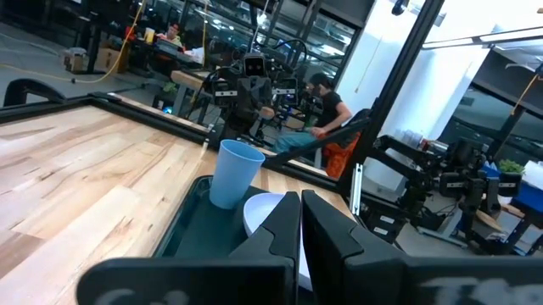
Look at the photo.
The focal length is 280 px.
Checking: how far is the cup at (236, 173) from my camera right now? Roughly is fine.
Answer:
about 0.46 metres
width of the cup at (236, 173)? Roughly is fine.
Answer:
about 0.07 metres
